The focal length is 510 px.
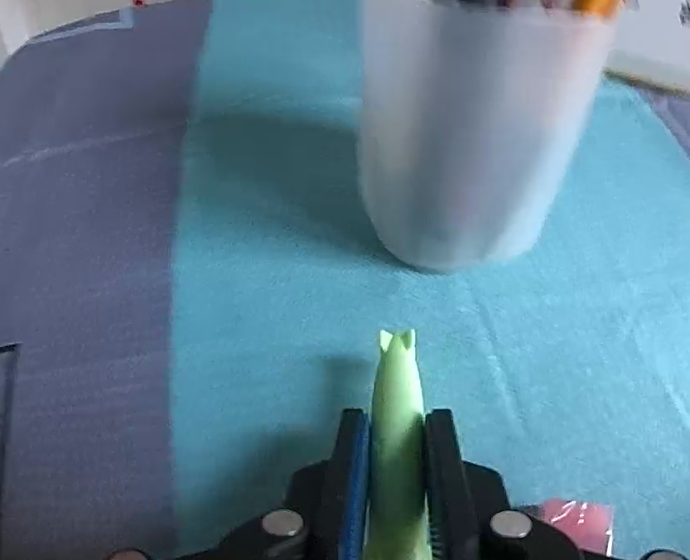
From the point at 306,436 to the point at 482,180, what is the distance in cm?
8.8

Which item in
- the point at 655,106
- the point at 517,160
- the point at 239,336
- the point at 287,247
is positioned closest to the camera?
the point at 517,160

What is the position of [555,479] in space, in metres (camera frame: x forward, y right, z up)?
(0.125, 0.058, -0.056)

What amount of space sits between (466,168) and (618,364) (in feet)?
0.266

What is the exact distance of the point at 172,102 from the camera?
0.240m

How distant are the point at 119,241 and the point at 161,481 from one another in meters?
0.095

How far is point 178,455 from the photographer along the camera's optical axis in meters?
0.132

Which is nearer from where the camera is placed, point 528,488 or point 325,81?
point 528,488

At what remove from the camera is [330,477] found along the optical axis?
92 millimetres

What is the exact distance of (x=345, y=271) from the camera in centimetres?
17.2

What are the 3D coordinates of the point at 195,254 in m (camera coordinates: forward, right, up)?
(0.177, -0.054, 0.009)

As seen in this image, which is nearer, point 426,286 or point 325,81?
point 426,286

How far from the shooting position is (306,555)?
7.5 cm

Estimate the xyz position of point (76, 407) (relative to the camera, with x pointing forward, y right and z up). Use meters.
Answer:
(0.140, -0.085, -0.039)

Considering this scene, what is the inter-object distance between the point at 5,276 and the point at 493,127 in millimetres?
186

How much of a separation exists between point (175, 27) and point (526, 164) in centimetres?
27.4

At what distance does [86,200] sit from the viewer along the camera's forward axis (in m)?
0.197

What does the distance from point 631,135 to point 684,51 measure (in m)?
0.096

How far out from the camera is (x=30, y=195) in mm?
201

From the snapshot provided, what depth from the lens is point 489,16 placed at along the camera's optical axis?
9.8cm

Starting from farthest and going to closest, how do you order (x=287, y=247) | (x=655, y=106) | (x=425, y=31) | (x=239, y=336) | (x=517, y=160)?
(x=655, y=106), (x=287, y=247), (x=239, y=336), (x=517, y=160), (x=425, y=31)

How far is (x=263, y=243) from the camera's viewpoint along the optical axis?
0.180 m

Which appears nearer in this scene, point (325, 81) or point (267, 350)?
point (267, 350)
